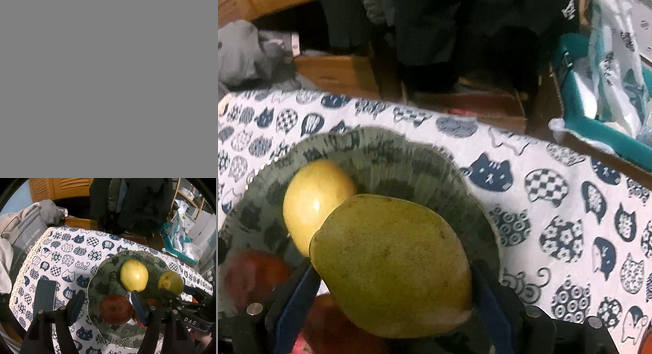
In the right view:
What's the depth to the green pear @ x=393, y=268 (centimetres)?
8.3 centimetres.
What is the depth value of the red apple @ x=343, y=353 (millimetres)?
100 millimetres.
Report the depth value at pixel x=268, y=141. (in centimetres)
25.4 centimetres.
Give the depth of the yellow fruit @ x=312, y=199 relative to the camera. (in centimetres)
14.9 centimetres.
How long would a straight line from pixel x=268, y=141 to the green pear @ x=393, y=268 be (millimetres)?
277 millimetres.
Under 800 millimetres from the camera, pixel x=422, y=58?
Yes.
